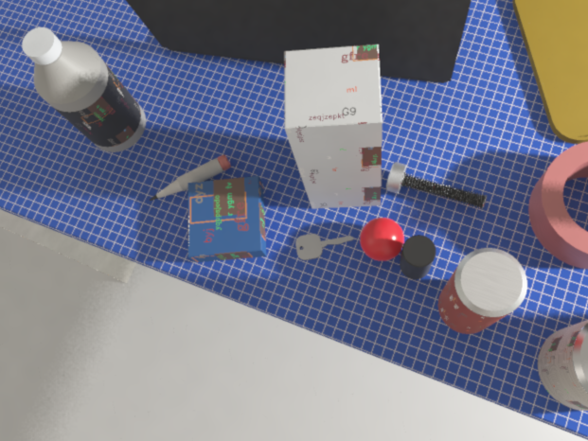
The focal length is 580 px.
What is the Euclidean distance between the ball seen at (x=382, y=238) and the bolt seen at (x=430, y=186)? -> 8.0 centimeters.
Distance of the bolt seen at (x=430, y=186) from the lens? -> 58.2 centimeters.
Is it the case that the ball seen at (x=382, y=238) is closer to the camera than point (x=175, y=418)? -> Yes.
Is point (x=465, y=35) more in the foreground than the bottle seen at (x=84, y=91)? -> No.
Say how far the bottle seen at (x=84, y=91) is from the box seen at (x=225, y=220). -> 18.1 centimeters.
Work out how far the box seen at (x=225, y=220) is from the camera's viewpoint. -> 59.3 centimeters.
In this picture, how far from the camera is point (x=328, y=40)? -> 58.7 centimeters.
